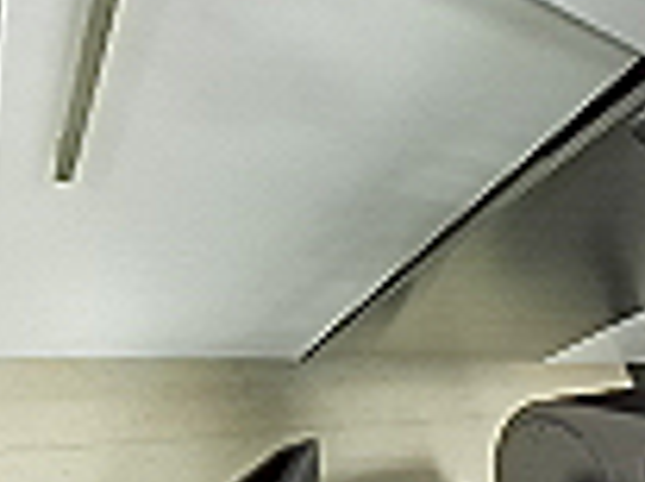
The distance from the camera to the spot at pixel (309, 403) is 1084 millimeters.
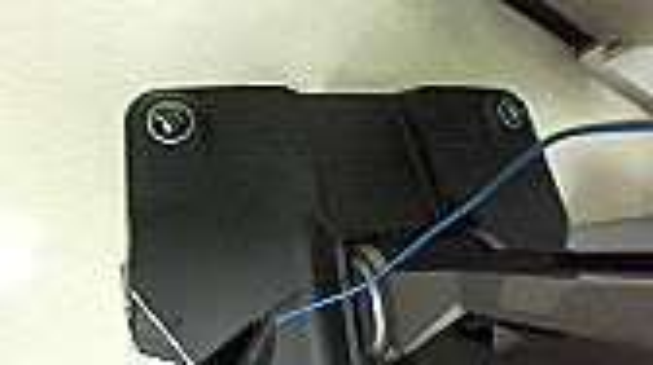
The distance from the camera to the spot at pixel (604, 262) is 215 millimeters.
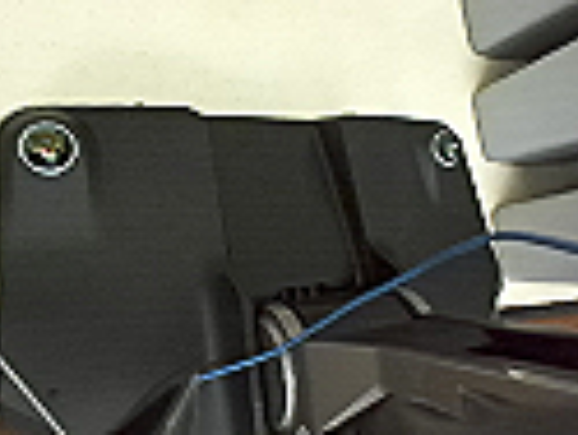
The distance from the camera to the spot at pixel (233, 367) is 383 millimeters.
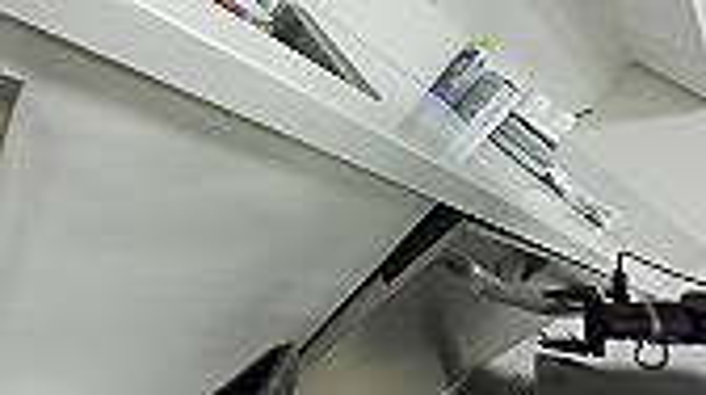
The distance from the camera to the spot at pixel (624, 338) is 605 millimeters.
